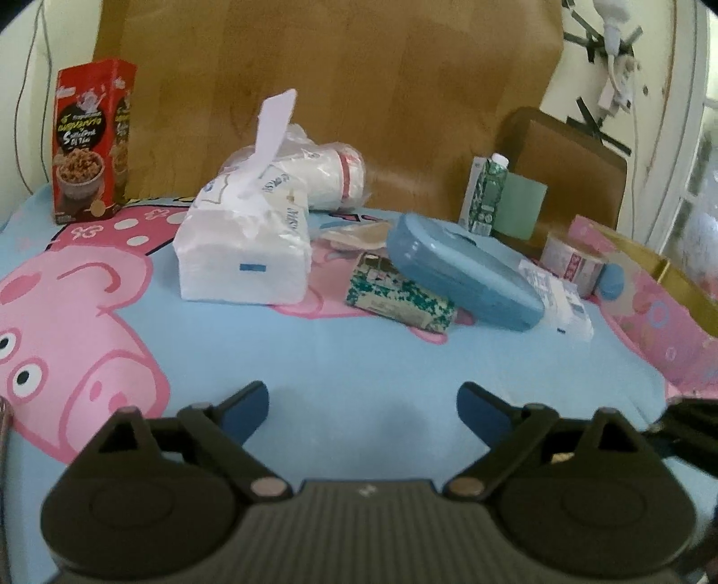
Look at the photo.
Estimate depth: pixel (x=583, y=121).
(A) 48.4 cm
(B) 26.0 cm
(A) 48.4 cm
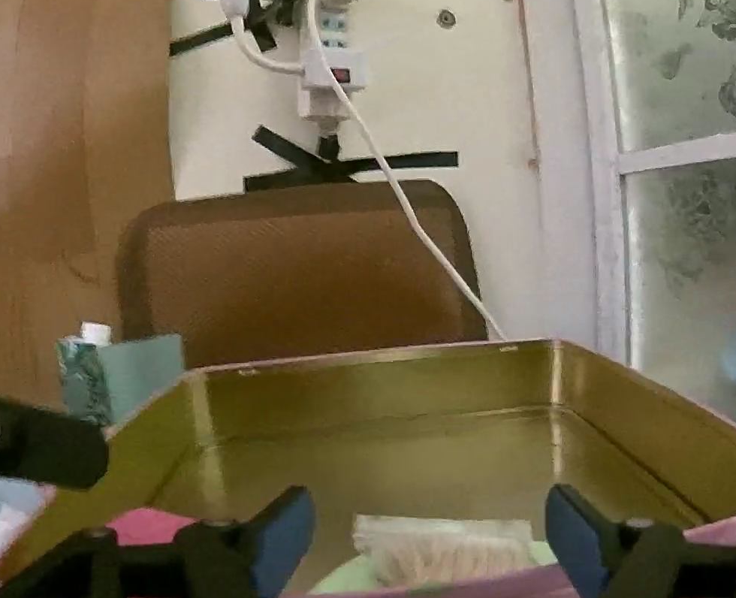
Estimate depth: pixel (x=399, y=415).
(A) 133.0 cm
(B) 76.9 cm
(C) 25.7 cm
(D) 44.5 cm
(D) 44.5 cm
